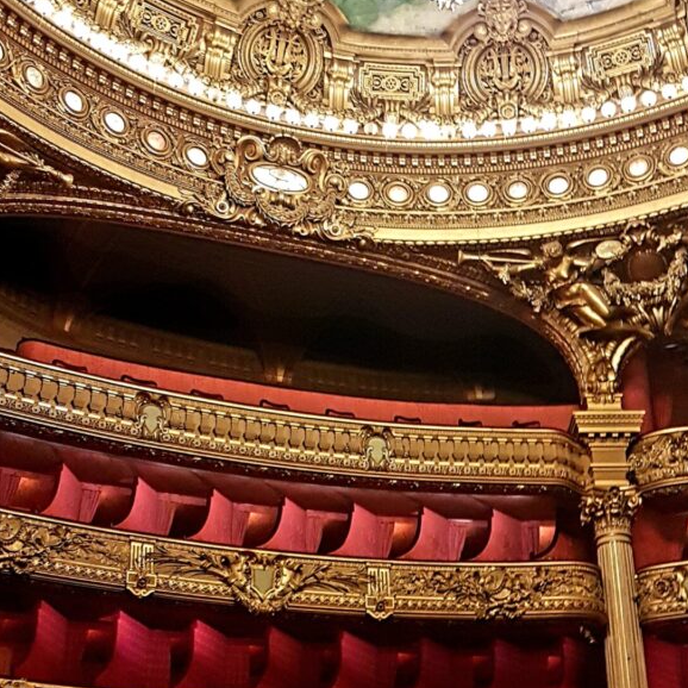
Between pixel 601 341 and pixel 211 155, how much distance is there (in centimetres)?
559

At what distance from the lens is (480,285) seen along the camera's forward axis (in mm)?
16425

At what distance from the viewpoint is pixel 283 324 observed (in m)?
17.9

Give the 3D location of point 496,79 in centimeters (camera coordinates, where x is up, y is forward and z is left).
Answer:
(355, 1656, -205)

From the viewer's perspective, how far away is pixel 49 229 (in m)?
16.0

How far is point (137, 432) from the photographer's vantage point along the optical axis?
1464cm

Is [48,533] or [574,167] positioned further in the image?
[574,167]

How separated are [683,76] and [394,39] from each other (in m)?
3.87

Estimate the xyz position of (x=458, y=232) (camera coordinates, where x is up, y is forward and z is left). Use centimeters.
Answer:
(144, 1616, -149)

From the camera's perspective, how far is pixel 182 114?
15.6 meters

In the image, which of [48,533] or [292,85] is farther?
[292,85]

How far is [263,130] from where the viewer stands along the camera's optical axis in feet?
52.6

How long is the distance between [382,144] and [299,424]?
3.87 m

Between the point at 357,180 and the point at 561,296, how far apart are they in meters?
3.08

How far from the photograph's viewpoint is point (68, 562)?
44.5 ft

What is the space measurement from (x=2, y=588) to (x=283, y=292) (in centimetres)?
579

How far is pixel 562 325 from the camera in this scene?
1632 centimetres

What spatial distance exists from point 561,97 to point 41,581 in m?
8.85

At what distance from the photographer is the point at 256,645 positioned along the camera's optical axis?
49.3 ft

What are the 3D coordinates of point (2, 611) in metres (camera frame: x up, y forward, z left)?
(-2.86, 13.98, 3.66)

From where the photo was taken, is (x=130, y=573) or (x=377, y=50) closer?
(x=130, y=573)
